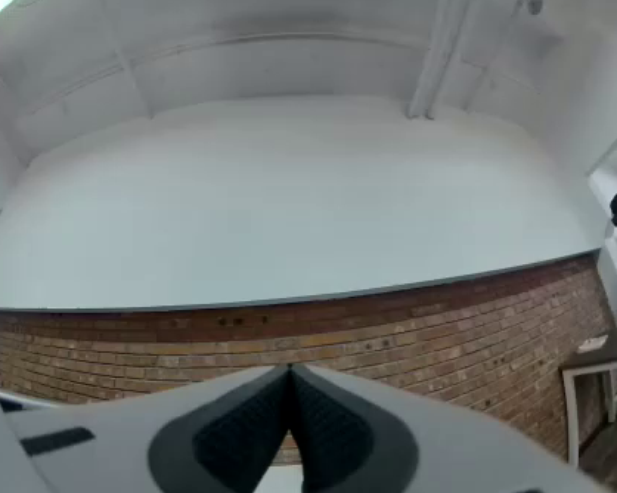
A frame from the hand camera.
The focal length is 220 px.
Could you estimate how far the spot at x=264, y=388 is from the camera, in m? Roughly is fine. That's 0.08 metres.
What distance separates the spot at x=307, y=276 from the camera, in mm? Roughly 932 millimetres.
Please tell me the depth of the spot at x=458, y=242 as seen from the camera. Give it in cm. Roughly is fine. It's 108 centimetres away.
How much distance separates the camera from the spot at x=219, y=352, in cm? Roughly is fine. 88 centimetres or so.
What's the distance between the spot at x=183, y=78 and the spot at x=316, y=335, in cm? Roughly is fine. 213 centimetres
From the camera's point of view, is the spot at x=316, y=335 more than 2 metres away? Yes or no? No.
